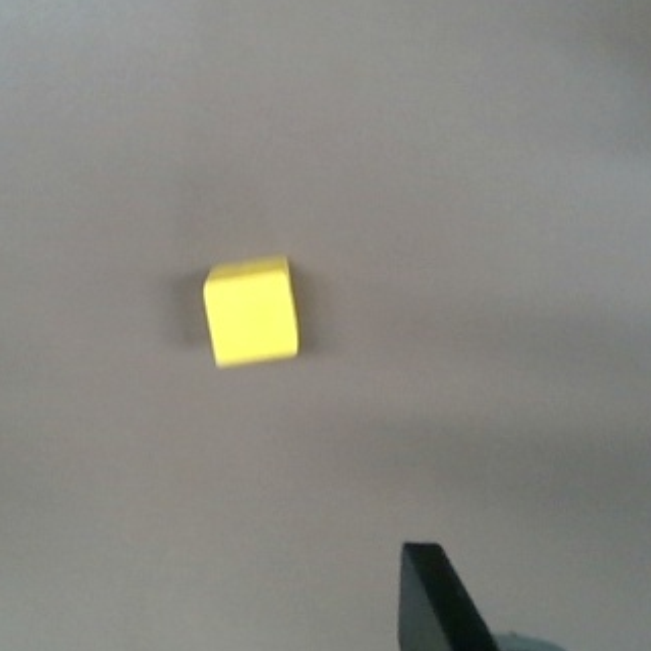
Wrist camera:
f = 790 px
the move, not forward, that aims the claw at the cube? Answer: right: 1.0 inches / up: 0.1 inches
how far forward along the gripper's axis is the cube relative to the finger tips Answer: 11.5 inches
